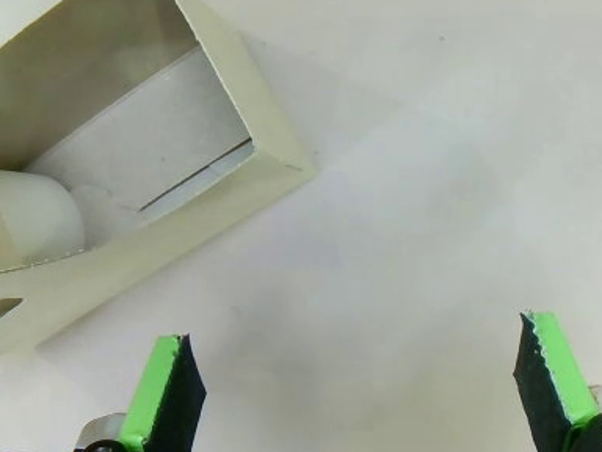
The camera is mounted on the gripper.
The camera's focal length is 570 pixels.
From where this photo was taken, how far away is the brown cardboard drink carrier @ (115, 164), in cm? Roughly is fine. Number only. 27
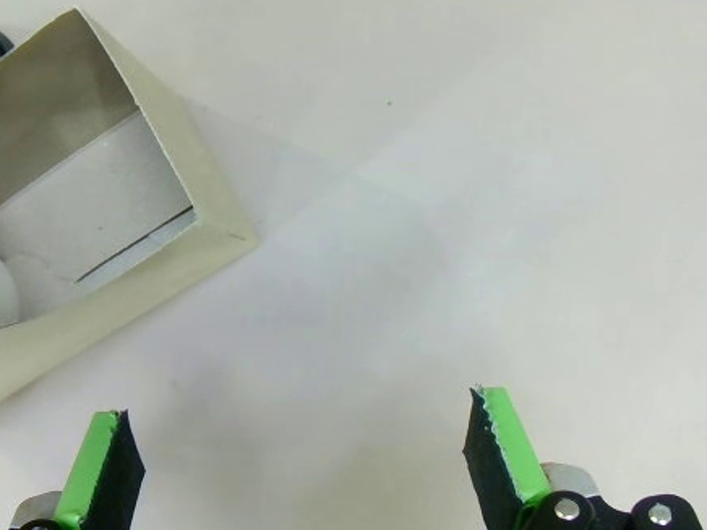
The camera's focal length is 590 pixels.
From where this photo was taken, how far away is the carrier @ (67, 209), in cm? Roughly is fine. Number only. 25
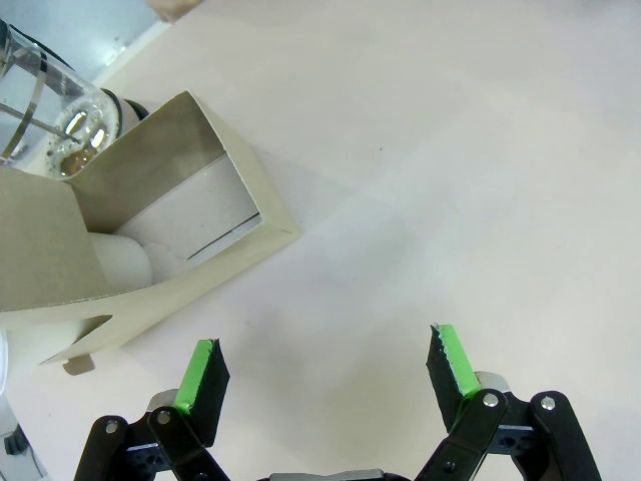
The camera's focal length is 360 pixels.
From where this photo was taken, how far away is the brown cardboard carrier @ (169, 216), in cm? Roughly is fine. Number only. 26
